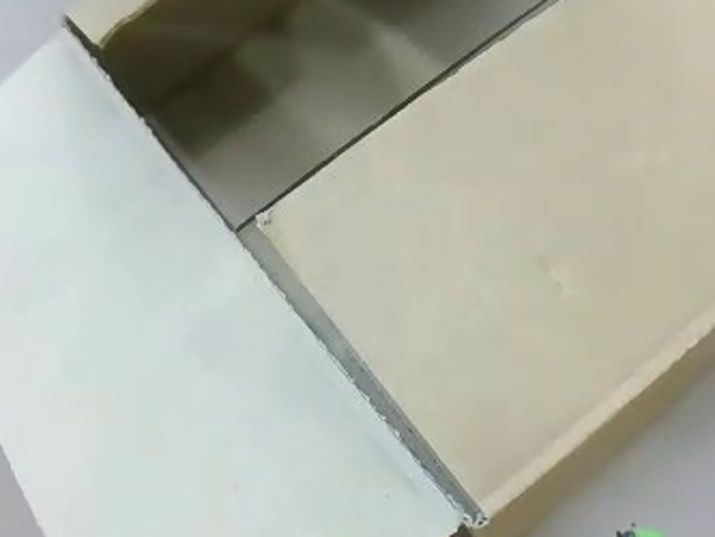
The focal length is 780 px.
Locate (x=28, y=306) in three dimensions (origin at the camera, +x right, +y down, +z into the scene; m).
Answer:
(-0.146, 0.015, 0.325)

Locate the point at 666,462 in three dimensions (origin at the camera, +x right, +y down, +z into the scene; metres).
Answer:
(0.139, 0.085, 0.322)

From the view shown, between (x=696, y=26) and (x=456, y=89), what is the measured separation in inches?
3.78

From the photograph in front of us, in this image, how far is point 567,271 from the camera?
0.811 feet

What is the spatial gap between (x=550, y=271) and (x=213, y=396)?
12.9 cm

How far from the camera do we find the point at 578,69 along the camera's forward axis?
0.262 metres

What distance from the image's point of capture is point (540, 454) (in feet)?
0.774

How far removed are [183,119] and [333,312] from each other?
269mm

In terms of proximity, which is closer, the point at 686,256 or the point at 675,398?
the point at 686,256

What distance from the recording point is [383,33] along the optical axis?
1.526ft

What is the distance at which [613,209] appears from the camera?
9.87 inches

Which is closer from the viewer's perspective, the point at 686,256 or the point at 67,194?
the point at 686,256

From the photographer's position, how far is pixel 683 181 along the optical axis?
0.824 feet

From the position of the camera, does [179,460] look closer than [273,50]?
Yes

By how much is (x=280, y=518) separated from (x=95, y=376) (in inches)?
3.93

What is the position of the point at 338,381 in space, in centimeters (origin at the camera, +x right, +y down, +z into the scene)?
(-0.7, 3.9, 27.1)

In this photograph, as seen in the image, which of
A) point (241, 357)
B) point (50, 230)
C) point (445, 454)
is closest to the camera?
point (445, 454)

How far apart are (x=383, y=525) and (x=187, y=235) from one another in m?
0.144

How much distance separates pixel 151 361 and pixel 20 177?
13.9cm

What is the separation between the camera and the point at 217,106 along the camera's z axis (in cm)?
47.0

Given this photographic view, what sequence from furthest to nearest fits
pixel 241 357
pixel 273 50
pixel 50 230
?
pixel 273 50, pixel 50 230, pixel 241 357

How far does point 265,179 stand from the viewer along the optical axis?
1.433ft

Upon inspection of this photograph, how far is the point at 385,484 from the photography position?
251 millimetres
